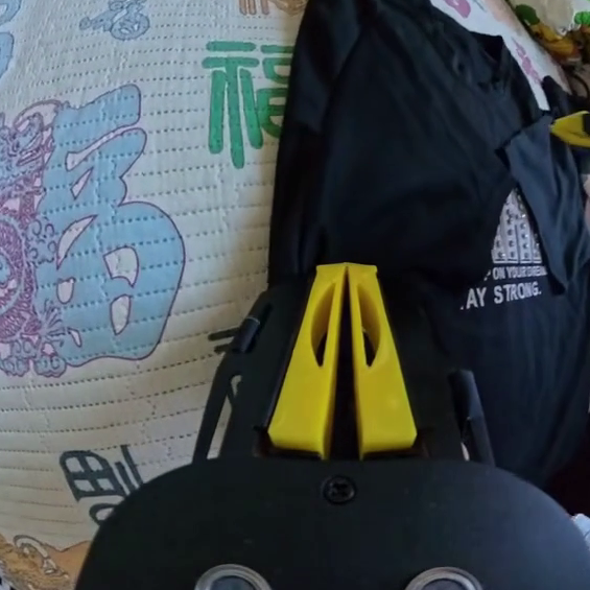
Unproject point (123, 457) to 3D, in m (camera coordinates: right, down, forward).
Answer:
(-0.119, 0.110, 0.168)

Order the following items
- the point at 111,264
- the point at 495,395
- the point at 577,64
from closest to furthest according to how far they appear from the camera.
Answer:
the point at 111,264 < the point at 495,395 < the point at 577,64

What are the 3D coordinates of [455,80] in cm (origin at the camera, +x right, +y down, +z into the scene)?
(19.0, -26.3, 26.2)

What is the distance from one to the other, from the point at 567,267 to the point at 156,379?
54.6cm

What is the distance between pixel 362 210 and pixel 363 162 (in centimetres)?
4.0

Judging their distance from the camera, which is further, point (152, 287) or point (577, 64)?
point (577, 64)

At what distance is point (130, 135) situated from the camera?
0.171 m

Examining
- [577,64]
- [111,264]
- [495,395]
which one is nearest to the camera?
[111,264]

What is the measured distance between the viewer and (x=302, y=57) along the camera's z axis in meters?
0.200

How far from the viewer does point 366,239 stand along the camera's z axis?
220 mm

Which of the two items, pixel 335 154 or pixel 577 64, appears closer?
pixel 335 154

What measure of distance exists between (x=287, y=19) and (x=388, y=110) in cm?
13.7

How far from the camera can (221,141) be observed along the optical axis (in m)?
0.190

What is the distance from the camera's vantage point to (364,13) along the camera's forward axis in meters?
0.215

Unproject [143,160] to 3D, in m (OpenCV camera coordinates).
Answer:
(-0.106, -0.086, 0.174)

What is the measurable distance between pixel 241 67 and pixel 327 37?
0.296 feet

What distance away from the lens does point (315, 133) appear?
20.4 centimetres

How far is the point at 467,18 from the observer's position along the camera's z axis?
11.90 inches

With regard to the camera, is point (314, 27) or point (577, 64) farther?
point (577, 64)

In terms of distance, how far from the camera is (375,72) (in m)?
0.218

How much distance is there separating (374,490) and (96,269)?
0.190 metres

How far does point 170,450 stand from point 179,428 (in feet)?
0.059

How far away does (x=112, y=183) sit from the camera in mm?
168
